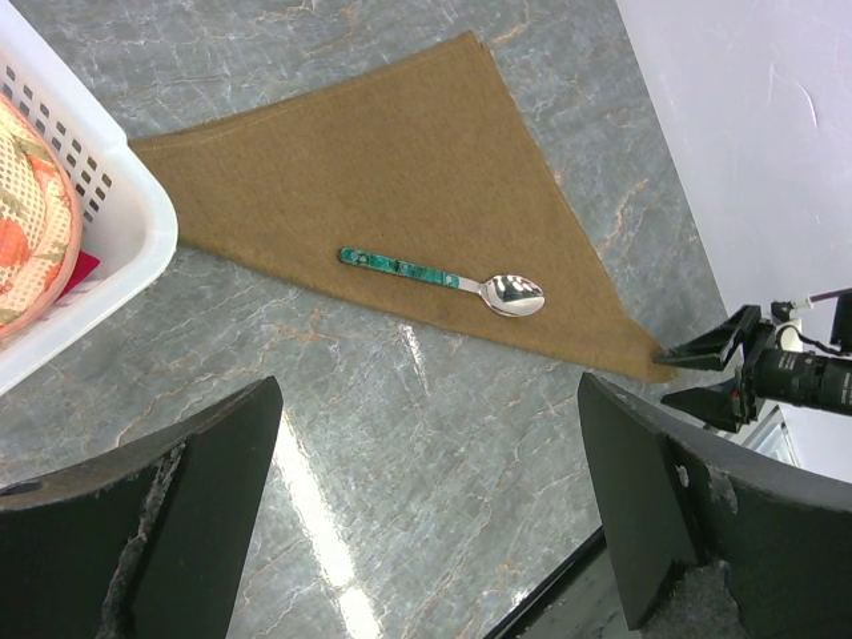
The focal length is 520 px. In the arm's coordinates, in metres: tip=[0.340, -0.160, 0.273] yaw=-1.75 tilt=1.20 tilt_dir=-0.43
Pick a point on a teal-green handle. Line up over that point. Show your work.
Teal-green handle: at (350, 256)
Spot straight below the gripper: (232, 425)
Error right in the picture: about 0.080 m
Error up in the picture: about 0.137 m
Picture right, in the arm's axes = (cos(yaw), sin(yaw)) = (cos(-1.75), sin(-1.75)) = (-0.178, -0.984)
Picture up, in the arm's axes = (-sin(yaw), cos(yaw)) = (0.984, -0.178)
Move = error right * picture right + error up * picture up = 0.080 * (-0.178, -0.984) + 0.137 * (0.984, -0.178) = (0.121, -0.103) m
Target = tip + move = (0.340, -0.160) + (0.121, -0.103) = (0.461, -0.263) m
Length of the move = sqrt(0.121^2 + (-0.103)^2) = 0.159 m
Lined up already (within 0.02 m)? 0.159 >= 0.02, so no
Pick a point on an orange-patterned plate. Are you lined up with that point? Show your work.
Orange-patterned plate: at (40, 209)
Spot straight below the gripper: (232, 425)
Error right in the picture: about -0.119 m
Error up in the picture: about 0.101 m
Picture right, in the arm's axes = (cos(yaw), sin(yaw)) = (cos(-1.75), sin(-1.75)) = (-0.178, -0.984)
Picture up, in the arm's axes = (-sin(yaw), cos(yaw)) = (0.984, -0.178)
Move = error right * picture right + error up * picture up = -0.119 * (-0.178, -0.984) + 0.101 * (0.984, -0.178) = (0.121, 0.099) m
Target = tip + move = (0.340, -0.160) + (0.121, 0.099) = (0.461, -0.061) m
Length of the move = sqrt(0.121^2 + 0.099^2) = 0.156 m
Lined up (within 0.02 m)? 0.156 >= 0.02, so no
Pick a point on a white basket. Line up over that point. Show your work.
White basket: at (128, 212)
Spot straight below the gripper: (232, 425)
Error right in the picture: about -0.081 m
Error up in the picture: about 0.103 m
Picture right, in the arm's axes = (cos(yaw), sin(yaw)) = (cos(-1.75), sin(-1.75)) = (-0.178, -0.984)
Picture up, in the arm's axes = (-sin(yaw), cos(yaw)) = (0.984, -0.178)
Move = error right * picture right + error up * picture up = -0.081 * (-0.178, -0.984) + 0.103 * (0.984, -0.178) = (0.116, 0.061) m
Target = tip + move = (0.340, -0.160) + (0.116, 0.061) = (0.456, -0.099) m
Length of the move = sqrt(0.116^2 + 0.061^2) = 0.131 m
Lined up already (within 0.02 m)? 0.131 >= 0.02, so no
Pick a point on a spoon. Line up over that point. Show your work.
Spoon: at (513, 296)
Spot straight below the gripper: (232, 425)
Error right in the picture: about 0.246 m
Error up in the picture: about 0.127 m
Picture right, in the arm's axes = (cos(yaw), sin(yaw)) = (cos(-1.75), sin(-1.75)) = (-0.178, -0.984)
Picture up, in the arm's axes = (-sin(yaw), cos(yaw)) = (0.984, -0.178)
Move = error right * picture right + error up * picture up = 0.246 * (-0.178, -0.984) + 0.127 * (0.984, -0.178) = (0.081, -0.265) m
Target = tip + move = (0.340, -0.160) + (0.081, -0.265) = (0.421, -0.425) m
Length of the move = sqrt(0.081^2 + (-0.265)^2) = 0.277 m
Lined up already (within 0.02 m)? 0.277 >= 0.02, so no
